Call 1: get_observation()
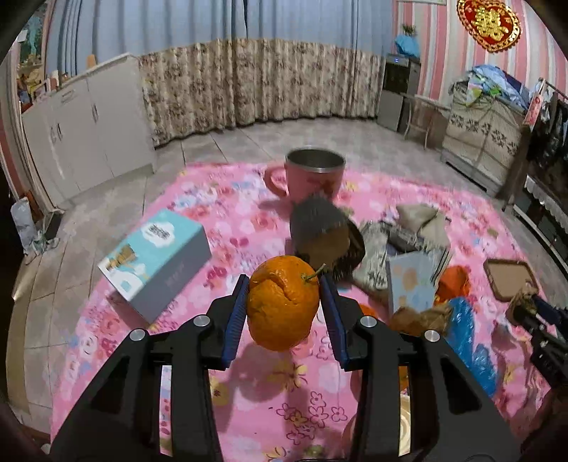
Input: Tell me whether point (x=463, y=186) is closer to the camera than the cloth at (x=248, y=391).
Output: No.
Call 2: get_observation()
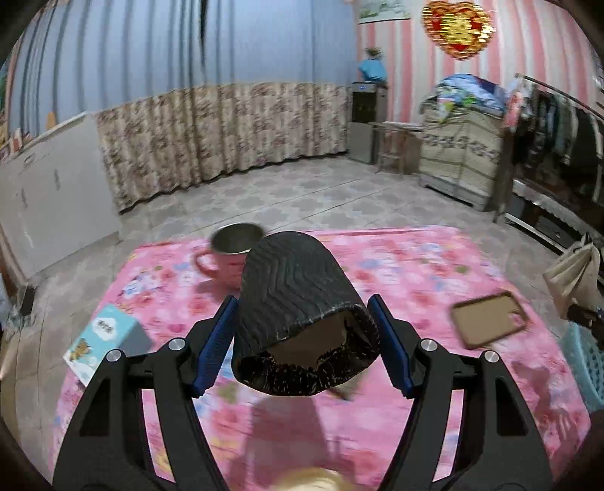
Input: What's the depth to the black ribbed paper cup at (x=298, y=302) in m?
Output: 0.088 m.
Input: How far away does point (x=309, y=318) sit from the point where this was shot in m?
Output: It's about 0.080 m away.
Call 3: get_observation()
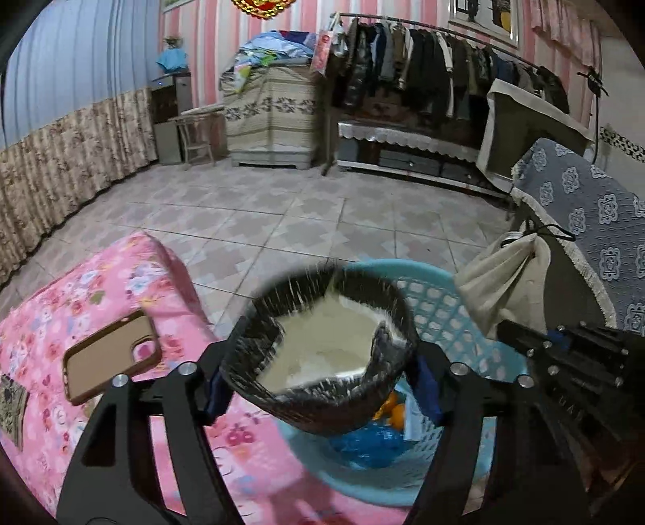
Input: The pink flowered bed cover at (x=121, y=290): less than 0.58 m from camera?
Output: Yes.
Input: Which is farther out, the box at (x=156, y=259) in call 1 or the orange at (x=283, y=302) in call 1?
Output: Probably the box.
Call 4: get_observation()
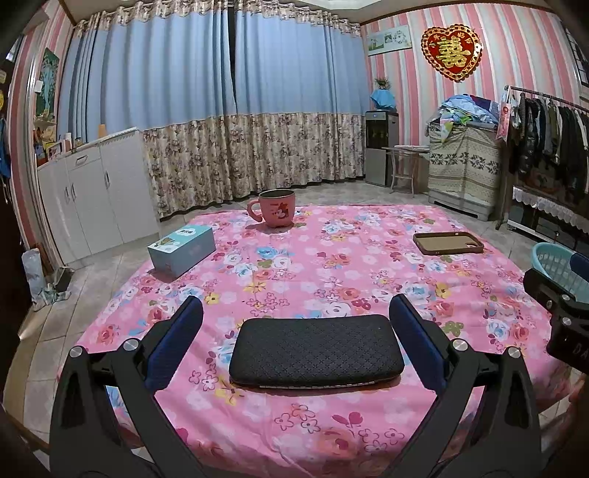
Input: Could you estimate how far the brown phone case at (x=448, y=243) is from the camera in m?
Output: Depth: 0.371 m.
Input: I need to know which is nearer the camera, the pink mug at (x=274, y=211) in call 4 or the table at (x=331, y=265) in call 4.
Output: Going with the table.
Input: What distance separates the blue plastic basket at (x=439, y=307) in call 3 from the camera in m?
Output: Approximately 0.283 m.
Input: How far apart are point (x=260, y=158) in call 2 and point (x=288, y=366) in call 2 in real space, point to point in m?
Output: Just about 2.508 m.
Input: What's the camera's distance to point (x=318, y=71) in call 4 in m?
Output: 2.333 m or so.
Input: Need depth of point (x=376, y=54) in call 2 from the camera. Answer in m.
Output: 2.078 m or so.
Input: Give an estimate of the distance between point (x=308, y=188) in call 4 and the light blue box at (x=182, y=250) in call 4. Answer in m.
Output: About 2.558 m.
